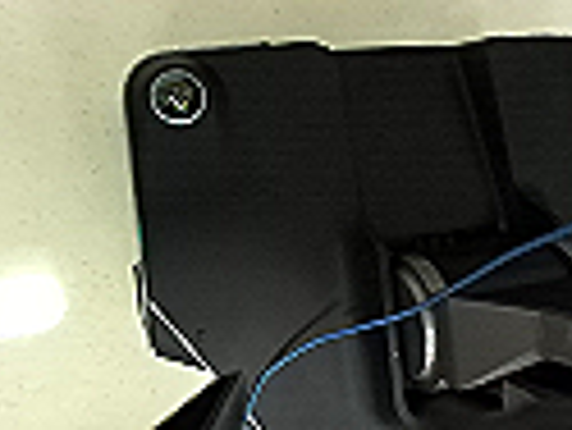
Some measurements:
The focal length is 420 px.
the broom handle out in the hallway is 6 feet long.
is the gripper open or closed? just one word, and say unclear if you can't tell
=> unclear
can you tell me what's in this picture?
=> a dark, flat-sided black object with a round metallic piece near its corner sits over a pale speckled surface, with a thin blue line curving across it.
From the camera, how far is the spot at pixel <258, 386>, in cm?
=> 39.5
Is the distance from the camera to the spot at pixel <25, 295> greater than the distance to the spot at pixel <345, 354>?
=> Yes.
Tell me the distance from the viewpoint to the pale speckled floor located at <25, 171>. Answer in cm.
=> 66.6
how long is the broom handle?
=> the broom handle is 6 feet long.
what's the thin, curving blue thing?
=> a blue cable or cord
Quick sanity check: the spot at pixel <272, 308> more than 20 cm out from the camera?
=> Yes.
